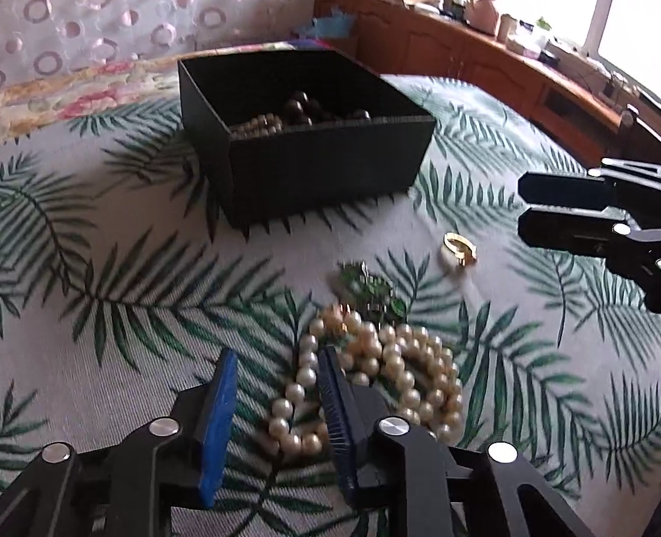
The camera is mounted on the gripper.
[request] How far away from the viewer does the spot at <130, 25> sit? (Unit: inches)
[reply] 53.7in.
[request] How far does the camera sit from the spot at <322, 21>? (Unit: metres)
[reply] 1.534m.
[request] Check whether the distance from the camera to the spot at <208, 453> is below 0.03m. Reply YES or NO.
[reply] NO.
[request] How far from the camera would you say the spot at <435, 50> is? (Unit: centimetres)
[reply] 135.9cm.
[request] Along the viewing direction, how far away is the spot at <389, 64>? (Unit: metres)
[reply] 1.607m.
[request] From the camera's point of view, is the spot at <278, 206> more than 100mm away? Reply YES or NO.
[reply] YES.
